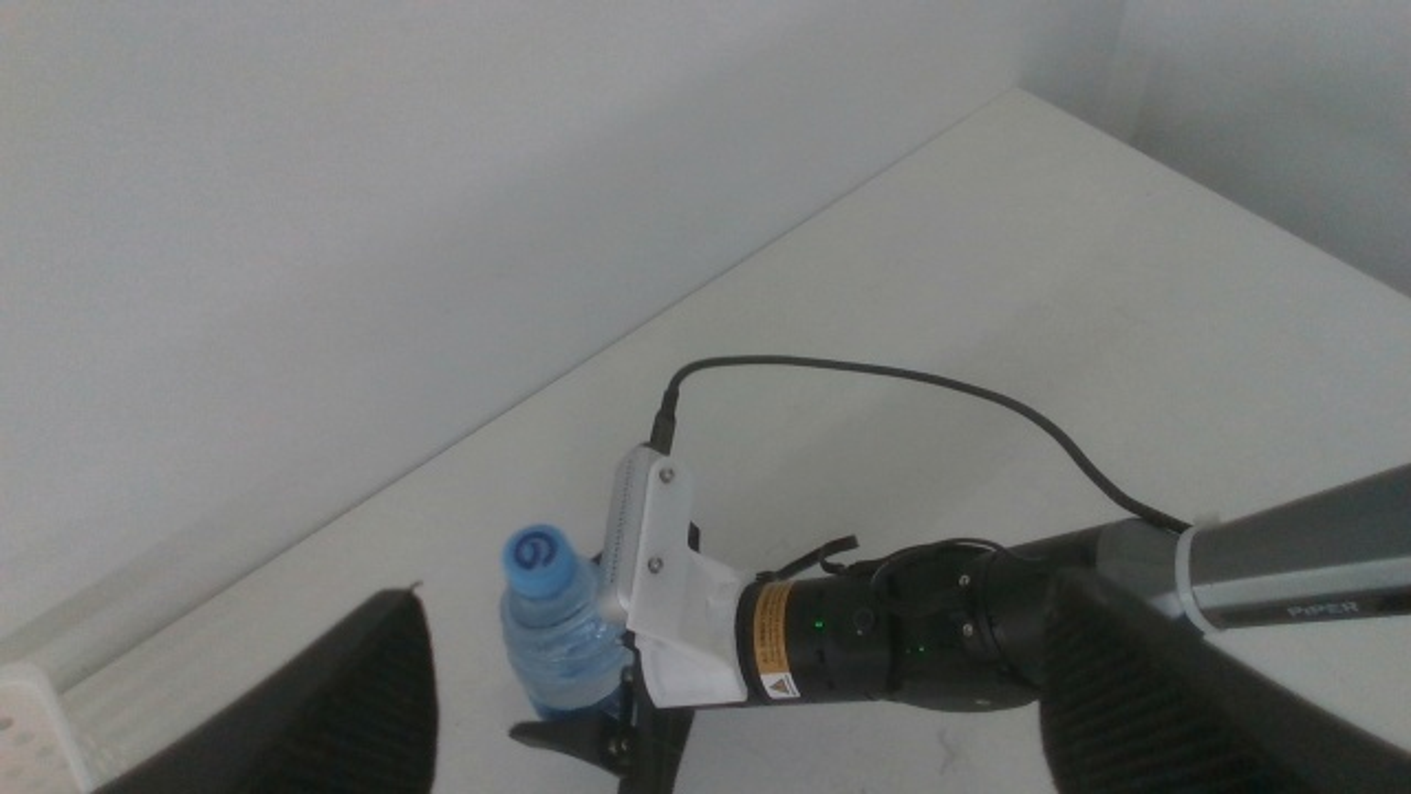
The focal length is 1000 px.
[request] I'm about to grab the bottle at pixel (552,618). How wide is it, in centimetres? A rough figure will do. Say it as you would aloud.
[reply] Four centimetres.
